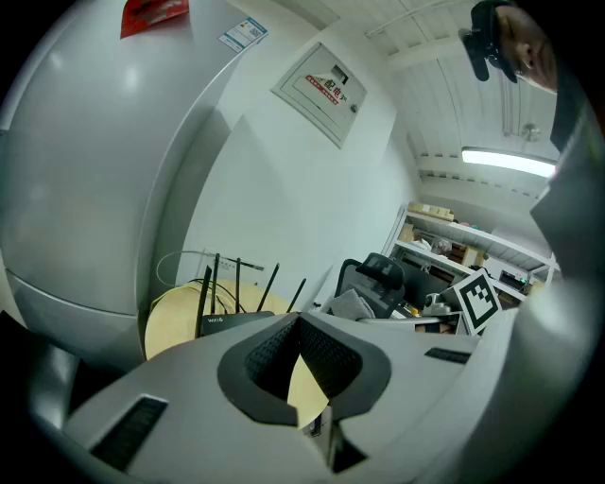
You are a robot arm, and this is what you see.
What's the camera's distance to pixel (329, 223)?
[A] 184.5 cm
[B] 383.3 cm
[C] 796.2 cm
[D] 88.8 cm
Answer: D
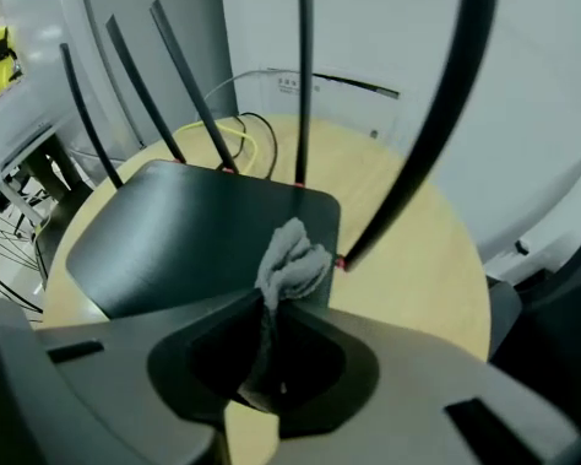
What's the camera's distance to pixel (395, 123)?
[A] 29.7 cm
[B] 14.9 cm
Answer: A
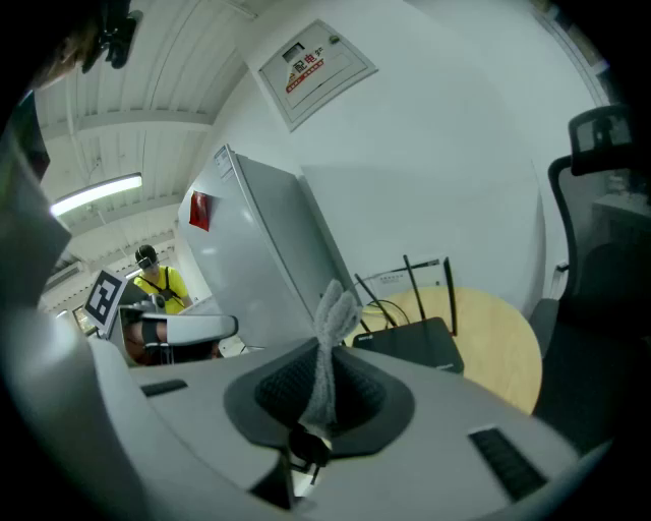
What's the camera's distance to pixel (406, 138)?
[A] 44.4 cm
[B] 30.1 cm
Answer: A
